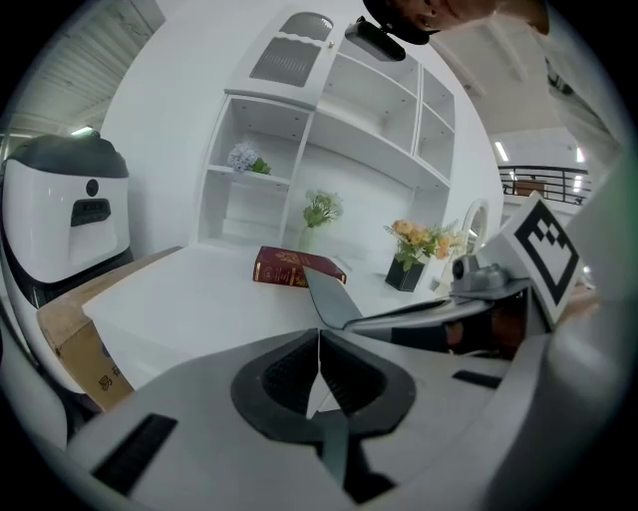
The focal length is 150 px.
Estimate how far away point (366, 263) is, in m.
0.766
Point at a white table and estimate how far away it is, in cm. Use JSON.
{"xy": [189, 298], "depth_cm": 19.9}
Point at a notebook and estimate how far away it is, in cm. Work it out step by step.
Position in the image: (296, 266)
Edges: (254, 263), (345, 274)
Apparent size = √((345 - 254)² + (274 - 263)²) = 92 px
True size ≈ 22.0 cm
Distance from the camera = focal length · true size / apparent size = 150 · 22.0 / 92 = 35.9 cm
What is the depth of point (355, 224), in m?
0.765
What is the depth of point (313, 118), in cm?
40.6
